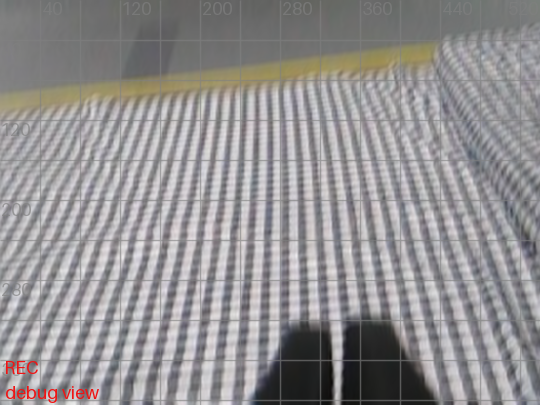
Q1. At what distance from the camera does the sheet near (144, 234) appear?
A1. That's 1.10 m.

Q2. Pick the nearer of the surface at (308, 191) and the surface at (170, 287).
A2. The closer one is the surface at (170, 287).

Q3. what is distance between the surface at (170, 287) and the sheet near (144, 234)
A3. approx 0.14 m

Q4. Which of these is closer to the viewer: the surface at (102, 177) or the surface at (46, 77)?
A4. Closer: the surface at (102, 177)

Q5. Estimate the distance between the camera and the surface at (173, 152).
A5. The surface at (173, 152) sits about 1.31 m away.

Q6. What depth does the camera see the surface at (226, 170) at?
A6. That's 1.23 m.

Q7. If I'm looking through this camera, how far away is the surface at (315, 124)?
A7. Maybe 1.32 m.

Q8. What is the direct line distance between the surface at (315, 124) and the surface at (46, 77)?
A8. About 2.25 m, straight-line.

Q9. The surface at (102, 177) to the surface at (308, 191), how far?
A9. Around 0.32 m, point to point.

